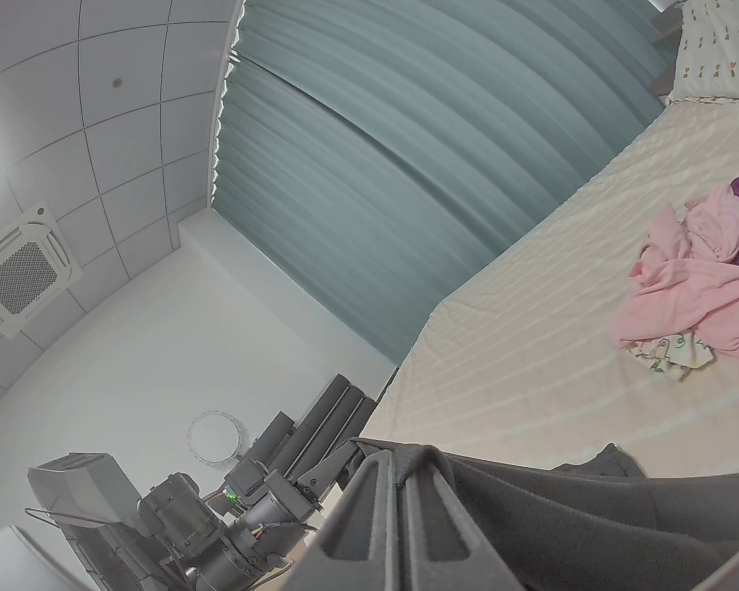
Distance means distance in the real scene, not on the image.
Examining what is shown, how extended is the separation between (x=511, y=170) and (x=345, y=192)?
45.90 inches

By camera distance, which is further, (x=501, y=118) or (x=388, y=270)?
(x=388, y=270)

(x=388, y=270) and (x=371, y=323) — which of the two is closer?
(x=388, y=270)

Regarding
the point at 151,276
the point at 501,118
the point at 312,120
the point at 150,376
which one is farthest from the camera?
the point at 151,276

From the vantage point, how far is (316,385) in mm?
2764

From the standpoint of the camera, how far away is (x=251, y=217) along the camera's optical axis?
2714 millimetres

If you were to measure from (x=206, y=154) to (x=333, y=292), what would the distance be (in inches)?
75.18

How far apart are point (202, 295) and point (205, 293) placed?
34 millimetres

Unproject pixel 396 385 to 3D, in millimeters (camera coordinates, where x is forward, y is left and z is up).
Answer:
(1225, -124, -413)

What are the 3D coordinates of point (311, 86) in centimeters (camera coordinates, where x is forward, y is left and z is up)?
(159.4, 40.3, 139.8)

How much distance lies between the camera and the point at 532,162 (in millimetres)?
1260

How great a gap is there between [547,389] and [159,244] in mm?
3522

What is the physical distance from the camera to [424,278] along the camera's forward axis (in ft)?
6.941

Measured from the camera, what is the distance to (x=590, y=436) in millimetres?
287

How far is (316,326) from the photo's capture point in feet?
9.203

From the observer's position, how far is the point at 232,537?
18.2 cm

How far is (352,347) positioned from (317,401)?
0.676m

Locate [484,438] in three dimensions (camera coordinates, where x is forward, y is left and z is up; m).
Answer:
(0.490, -0.230, -0.288)

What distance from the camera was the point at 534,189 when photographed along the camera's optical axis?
133.2cm

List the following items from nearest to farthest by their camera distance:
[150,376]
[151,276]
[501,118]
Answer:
[501,118]
[150,376]
[151,276]

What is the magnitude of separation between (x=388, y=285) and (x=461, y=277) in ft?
2.156

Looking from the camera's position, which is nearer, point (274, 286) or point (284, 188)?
point (284, 188)

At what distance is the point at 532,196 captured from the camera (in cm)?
136.0
